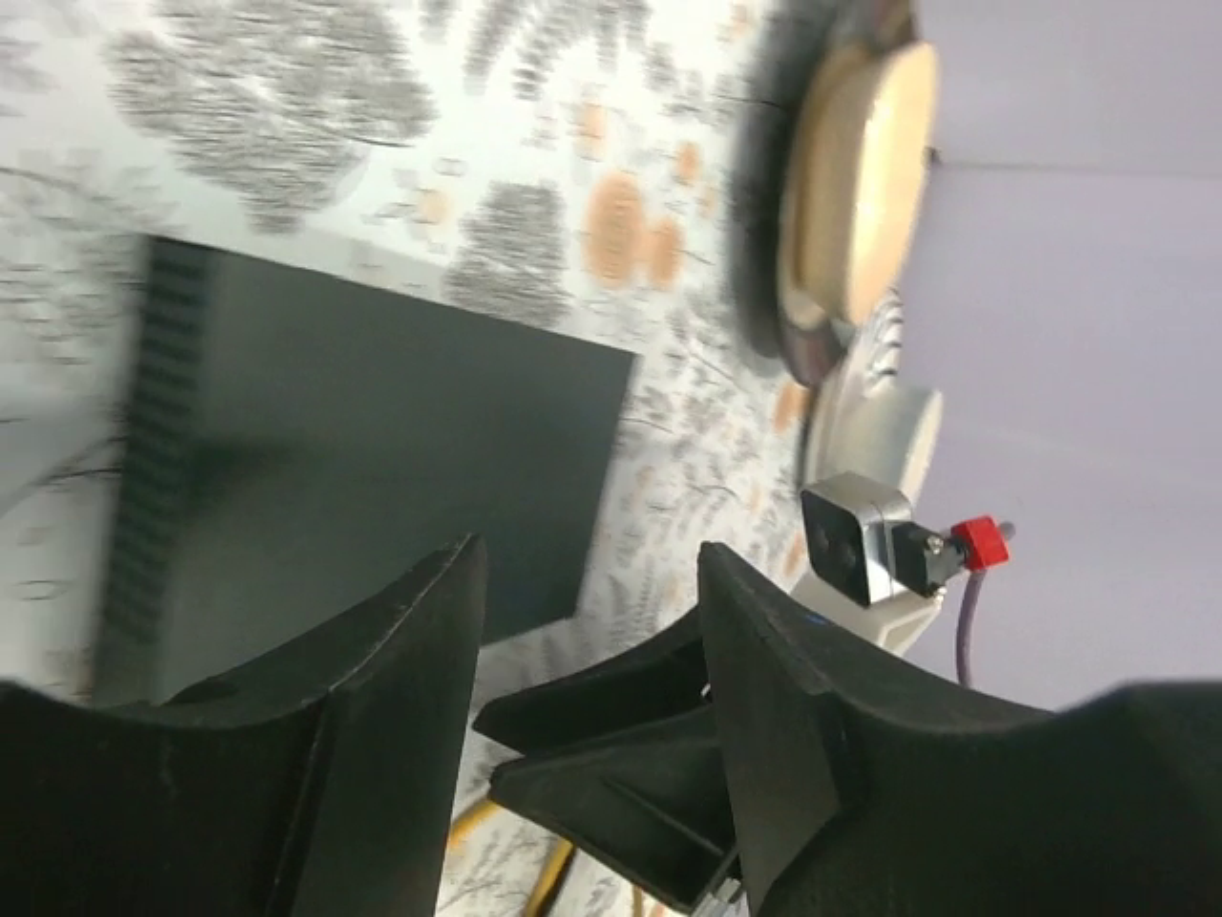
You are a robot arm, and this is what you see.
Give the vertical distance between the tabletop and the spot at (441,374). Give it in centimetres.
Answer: Relative to the tabletop, the height of the spot at (441,374) is 1.9 centimetres.
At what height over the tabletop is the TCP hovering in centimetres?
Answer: The fingertips are 8.3 centimetres off the tabletop.
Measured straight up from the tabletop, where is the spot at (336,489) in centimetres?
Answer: The spot at (336,489) is 2.0 centimetres above the tabletop.
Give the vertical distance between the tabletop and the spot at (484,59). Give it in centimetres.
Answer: The spot at (484,59) is 0.0 centimetres above the tabletop.
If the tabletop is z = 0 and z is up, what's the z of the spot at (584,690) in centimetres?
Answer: The spot at (584,690) is 3.3 centimetres above the tabletop.
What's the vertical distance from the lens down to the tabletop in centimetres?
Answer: The lens's height over the tabletop is 15.3 centimetres.
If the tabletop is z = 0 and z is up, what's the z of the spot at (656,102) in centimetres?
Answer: The spot at (656,102) is 0.0 centimetres above the tabletop.
